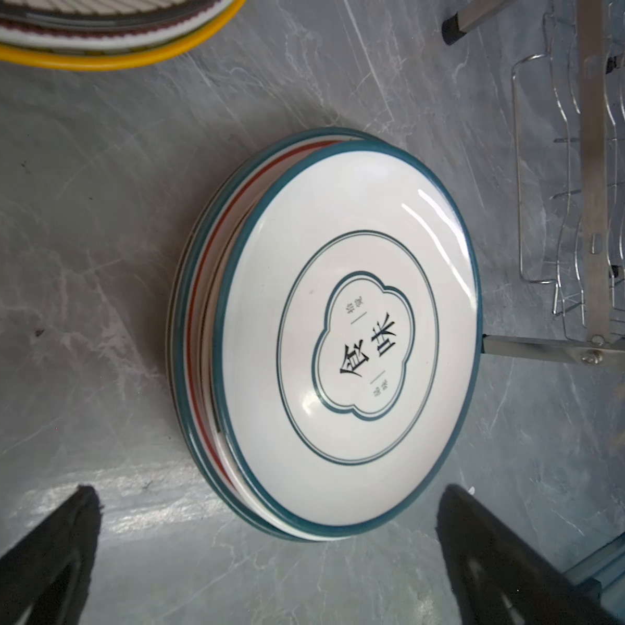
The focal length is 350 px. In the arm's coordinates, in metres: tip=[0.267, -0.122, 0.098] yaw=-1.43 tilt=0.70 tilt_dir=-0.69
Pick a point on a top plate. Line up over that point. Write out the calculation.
Top plate: at (348, 315)
Going straight down, the gripper lands at: (206, 441)
Offset right in the image ≈ 0.080 m
Offset up in the image ≈ 0.043 m
Image right, in the arm's axes = (cos(yaw), sin(yaw)) = (cos(-1.43), sin(-1.43)) = (0.140, -0.990)
Image up, in the arm's axes = (-sin(yaw), cos(yaw)) = (0.990, 0.140)
Move = offset right × image right + offset up × image up = 0.080 × (0.140, -0.990) + 0.043 × (0.990, 0.140) = (0.054, -0.073) m
Target = tip + move = (0.267, -0.122) + (0.054, -0.073) = (0.321, -0.195) m
Distance to move = √(0.054² + (-0.073)²) = 0.091 m
Lined up before the move (within 0.02 m)? 0.091 ≥ 0.02, so no
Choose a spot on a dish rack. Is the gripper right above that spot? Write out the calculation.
Dish rack: at (601, 68)
Going straight down, the gripper lands at: (206, 441)
Offset right in the image ≈ 0.217 m
Offset up in the image ≈ 0.173 m
Image right, in the arm's axes = (cos(yaw), sin(yaw)) = (cos(-1.43), sin(-1.43)) = (0.140, -0.990)
Image up, in the arm's axes = (-sin(yaw), cos(yaw)) = (0.990, 0.140)
Move = offset right × image right + offset up × image up = 0.217 × (0.140, -0.990) + 0.173 × (0.990, 0.140) = (0.202, -0.191) m
Target = tip + move = (0.267, -0.122) + (0.202, -0.191) = (0.469, -0.313) m
Distance to move = √(0.202² + (-0.191)²) = 0.278 m
Lined up (within 0.02 m)? 0.278 ≥ 0.02, so no
